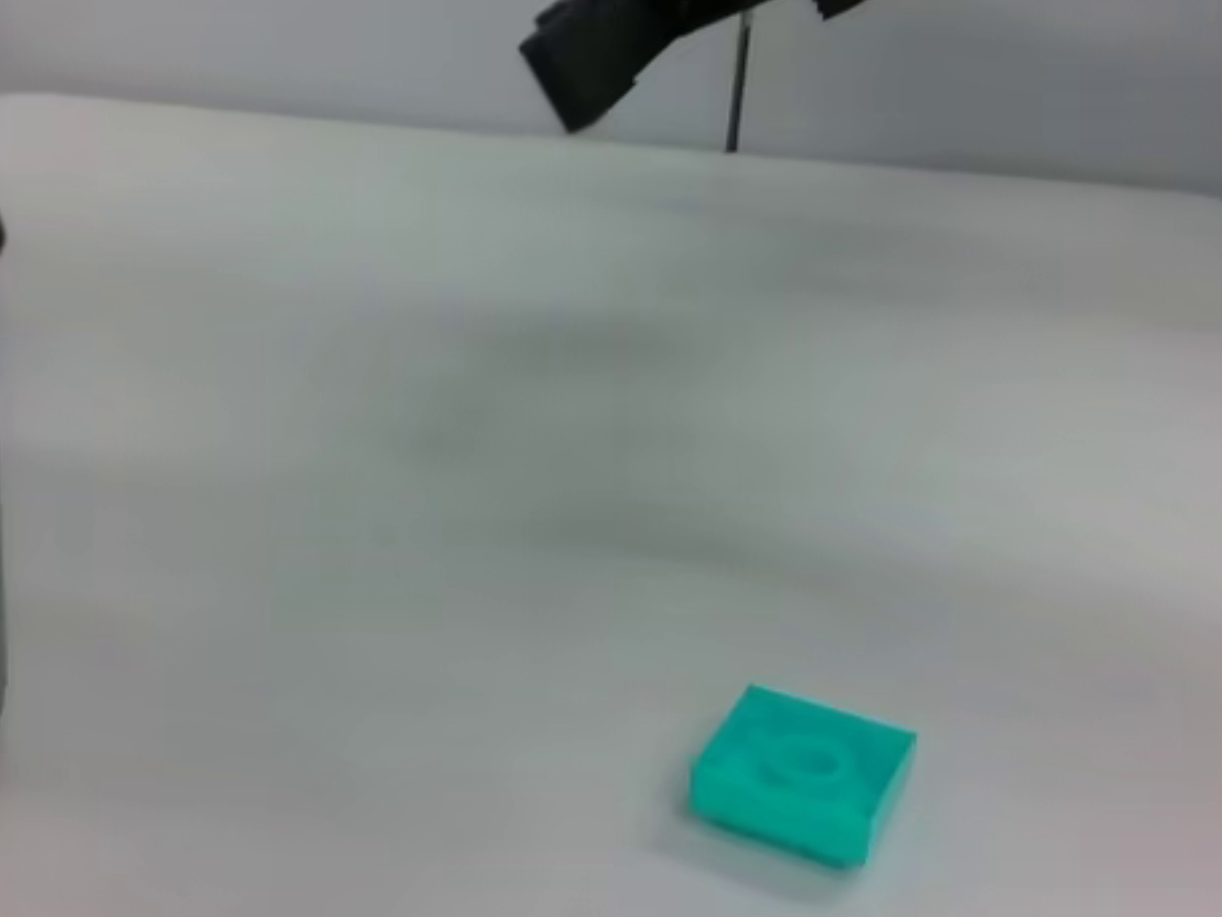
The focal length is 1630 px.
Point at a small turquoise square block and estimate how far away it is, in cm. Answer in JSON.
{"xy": [802, 776], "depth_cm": 28.2}
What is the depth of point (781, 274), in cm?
57.8
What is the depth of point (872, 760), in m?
0.288
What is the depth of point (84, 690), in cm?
32.2
